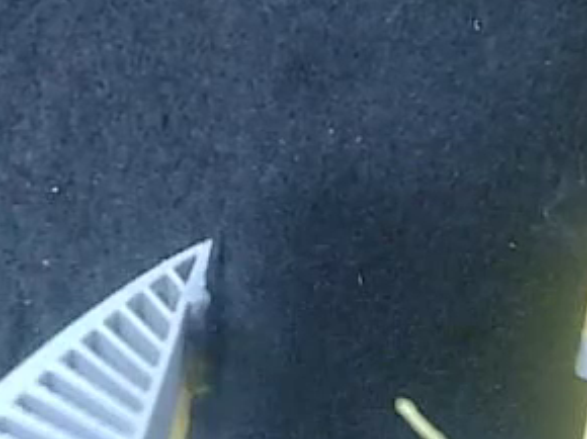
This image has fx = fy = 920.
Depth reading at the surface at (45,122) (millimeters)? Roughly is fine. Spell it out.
One hundred forty-eight millimetres
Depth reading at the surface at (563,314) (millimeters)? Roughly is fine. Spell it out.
One hundred fifty-three millimetres
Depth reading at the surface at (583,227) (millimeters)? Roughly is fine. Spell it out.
One hundred fifty-two millimetres
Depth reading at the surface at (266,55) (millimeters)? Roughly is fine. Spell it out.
One hundred forty-nine millimetres
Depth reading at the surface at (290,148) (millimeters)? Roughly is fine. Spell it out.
One hundred fifty millimetres
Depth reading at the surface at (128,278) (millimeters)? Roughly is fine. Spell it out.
One hundred forty-nine millimetres
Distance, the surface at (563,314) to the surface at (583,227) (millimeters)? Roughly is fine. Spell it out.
Fifteen millimetres
